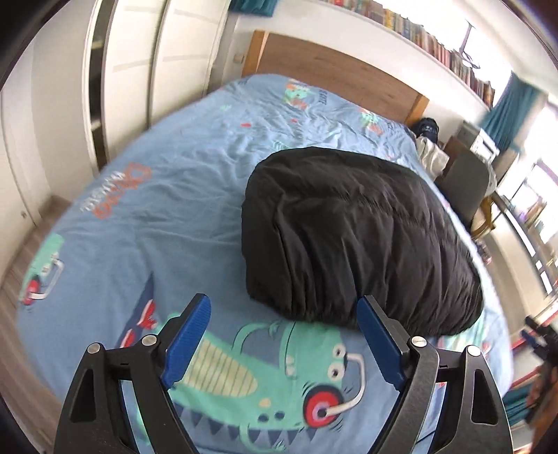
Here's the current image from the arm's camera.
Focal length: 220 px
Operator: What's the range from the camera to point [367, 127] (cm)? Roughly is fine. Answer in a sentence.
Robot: From where the picture was taken, point [367, 127] is about 121 centimeters away.
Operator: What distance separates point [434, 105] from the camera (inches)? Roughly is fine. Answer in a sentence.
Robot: Looking through the camera, point [434, 105] is about 52 inches away.
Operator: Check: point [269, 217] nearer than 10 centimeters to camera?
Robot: nope
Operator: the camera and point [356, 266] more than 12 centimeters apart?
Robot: yep
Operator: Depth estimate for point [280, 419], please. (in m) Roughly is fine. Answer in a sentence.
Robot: The distance between the lens and point [280, 419] is 0.21 meters.
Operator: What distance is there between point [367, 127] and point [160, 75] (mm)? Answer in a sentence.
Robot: A string stretched from point [367, 127] to point [160, 75] would measure 1314 millimeters.
